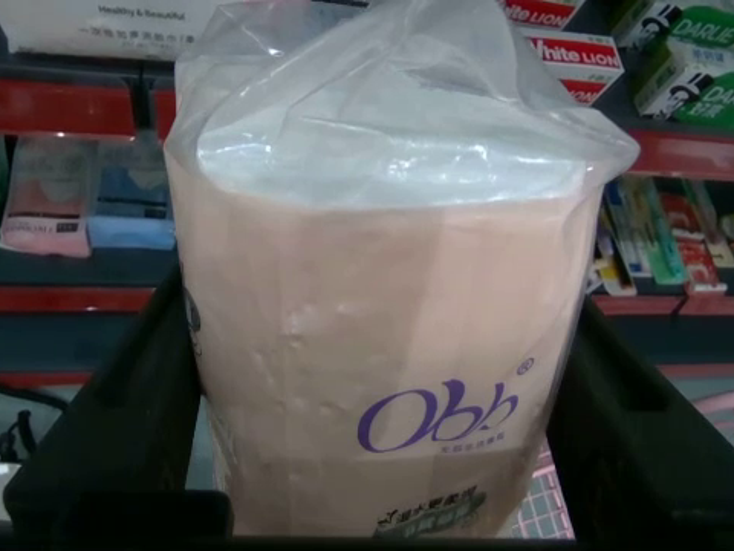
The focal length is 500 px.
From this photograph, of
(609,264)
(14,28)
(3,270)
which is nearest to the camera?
(14,28)

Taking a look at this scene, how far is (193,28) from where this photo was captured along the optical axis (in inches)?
12.33

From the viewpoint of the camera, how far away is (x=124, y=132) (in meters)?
0.364

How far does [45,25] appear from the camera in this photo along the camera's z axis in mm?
297

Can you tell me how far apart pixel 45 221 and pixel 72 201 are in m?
0.046

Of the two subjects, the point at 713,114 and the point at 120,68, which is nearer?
the point at 120,68

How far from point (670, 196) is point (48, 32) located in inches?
42.35

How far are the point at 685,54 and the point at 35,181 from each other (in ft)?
2.558

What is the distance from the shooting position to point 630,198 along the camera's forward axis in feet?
3.313

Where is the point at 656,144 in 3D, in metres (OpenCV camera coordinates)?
(0.252, -0.115, 0.471)

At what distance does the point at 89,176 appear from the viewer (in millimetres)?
710

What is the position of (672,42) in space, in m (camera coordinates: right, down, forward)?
(0.245, -0.190, 0.437)

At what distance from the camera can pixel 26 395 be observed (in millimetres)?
975

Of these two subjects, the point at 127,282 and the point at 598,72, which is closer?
the point at 598,72

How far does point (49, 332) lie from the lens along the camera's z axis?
3.266 ft

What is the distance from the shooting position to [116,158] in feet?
2.400

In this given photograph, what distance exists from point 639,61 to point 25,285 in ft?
2.565

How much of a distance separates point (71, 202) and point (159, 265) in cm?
15.2

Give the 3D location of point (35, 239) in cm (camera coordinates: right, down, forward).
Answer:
(-46.5, -5.0, 66.4)

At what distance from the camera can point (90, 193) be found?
69.8cm

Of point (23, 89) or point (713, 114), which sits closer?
point (23, 89)

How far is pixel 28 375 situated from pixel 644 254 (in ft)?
3.975

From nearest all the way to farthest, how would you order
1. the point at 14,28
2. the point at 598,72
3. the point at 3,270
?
1. the point at 14,28
2. the point at 598,72
3. the point at 3,270
